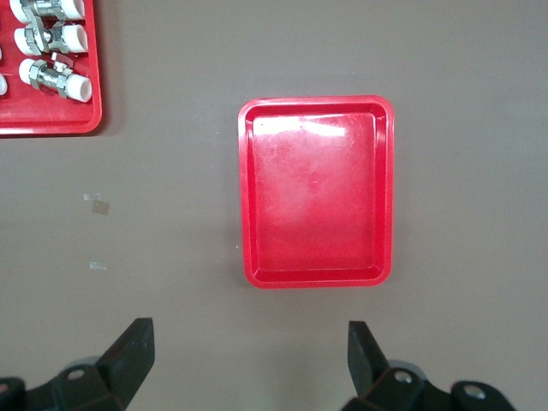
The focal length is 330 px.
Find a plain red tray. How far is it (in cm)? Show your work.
Position in the image: (317, 154)
Opposite edges: (315, 98), (320, 286)
Apparent size = sqrt((320 - 315)^2 + (286 - 98)^2) = 188 px
Real size: about 32.7 cm
Depth = focal length * real size / apparent size = 330 * 32.7 / 188 = 57.4 cm
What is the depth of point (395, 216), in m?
0.606
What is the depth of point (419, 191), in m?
0.599
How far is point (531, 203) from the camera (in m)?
0.600
